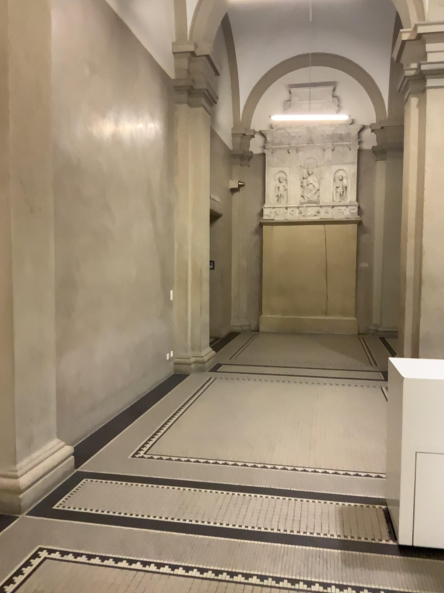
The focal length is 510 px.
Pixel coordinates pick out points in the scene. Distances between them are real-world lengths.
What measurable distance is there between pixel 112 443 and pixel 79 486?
90cm

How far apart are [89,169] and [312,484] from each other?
3.30 m

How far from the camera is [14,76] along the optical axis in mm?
3379

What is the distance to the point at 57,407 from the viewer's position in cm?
424

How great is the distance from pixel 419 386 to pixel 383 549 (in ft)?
3.17

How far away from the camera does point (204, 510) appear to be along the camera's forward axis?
133 inches

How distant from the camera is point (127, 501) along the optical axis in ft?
11.5

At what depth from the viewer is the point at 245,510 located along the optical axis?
3.39 m

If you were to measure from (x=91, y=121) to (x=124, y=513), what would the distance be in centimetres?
342

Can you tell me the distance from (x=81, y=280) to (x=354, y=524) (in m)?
2.93

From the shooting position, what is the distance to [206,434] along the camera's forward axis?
4.83m

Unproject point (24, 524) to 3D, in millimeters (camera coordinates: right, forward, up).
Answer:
(-1217, 3172, -1406)

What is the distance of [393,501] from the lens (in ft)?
11.5

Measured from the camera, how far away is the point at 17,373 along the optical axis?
3.44m

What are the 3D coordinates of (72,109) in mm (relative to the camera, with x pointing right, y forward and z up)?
(-1309, 4459, 1629)

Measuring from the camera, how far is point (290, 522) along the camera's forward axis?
3236mm

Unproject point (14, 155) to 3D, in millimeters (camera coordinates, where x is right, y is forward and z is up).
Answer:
(-1353, 3332, 919)

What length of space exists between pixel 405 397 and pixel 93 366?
9.88ft
